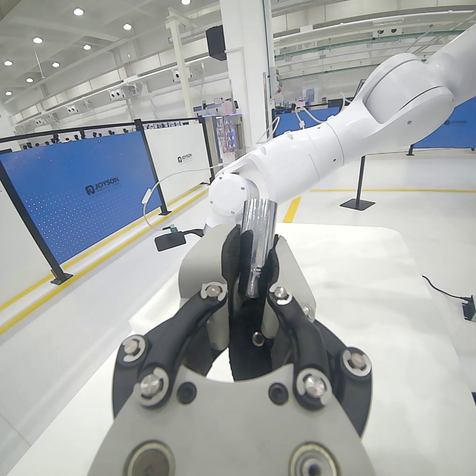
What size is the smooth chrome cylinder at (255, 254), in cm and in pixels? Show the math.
True size ≈ 5.5 cm
Edges: (252, 297), (260, 198)
Size in pixels = √((260 − 252)² + (297 − 198)²) = 99 px
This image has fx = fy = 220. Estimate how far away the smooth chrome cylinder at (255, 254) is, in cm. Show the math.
Distance = focal length × true size ÷ size in pixels = 220 × 5.5 ÷ 99 = 12.2 cm
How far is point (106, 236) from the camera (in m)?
2.267
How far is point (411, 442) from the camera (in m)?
0.235
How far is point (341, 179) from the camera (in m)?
3.336
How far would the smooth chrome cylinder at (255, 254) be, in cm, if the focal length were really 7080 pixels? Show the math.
Distance = focal length × true size ÷ size in pixels = 7080 × 5.5 ÷ 99 = 393.3 cm
